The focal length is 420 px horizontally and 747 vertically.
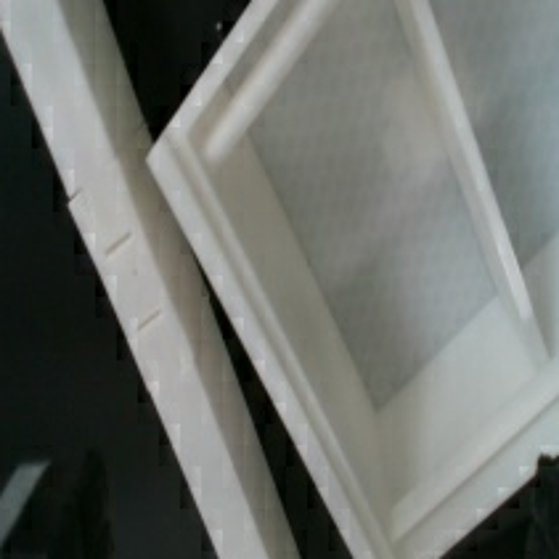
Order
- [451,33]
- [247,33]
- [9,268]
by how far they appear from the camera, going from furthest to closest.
[9,268], [451,33], [247,33]

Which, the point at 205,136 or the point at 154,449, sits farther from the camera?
the point at 154,449

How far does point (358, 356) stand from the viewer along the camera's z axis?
0.193m

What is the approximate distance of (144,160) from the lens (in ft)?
0.544

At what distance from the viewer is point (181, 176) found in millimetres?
117

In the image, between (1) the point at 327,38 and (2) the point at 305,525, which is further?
(2) the point at 305,525

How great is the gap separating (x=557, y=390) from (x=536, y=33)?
7.7 centimetres

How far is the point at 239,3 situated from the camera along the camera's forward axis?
0.158m

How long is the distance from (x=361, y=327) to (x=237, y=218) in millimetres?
81

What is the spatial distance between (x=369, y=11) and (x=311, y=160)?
39 mm

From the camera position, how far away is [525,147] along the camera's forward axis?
6.54 inches

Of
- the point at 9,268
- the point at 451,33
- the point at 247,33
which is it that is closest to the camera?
the point at 247,33

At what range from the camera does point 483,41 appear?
6.19 inches

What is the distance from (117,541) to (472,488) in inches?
7.01

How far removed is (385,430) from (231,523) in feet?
0.240

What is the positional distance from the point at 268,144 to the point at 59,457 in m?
0.141

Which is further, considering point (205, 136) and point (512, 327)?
point (512, 327)

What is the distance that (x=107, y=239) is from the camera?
0.521ft

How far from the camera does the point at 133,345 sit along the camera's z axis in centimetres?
16.9

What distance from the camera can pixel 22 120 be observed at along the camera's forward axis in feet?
0.571

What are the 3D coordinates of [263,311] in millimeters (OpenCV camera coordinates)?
(-5, 5, 128)

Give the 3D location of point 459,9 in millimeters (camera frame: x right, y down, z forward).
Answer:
(67, -57, 155)

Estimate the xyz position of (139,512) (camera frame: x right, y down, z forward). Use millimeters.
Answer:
(-73, 68, 222)
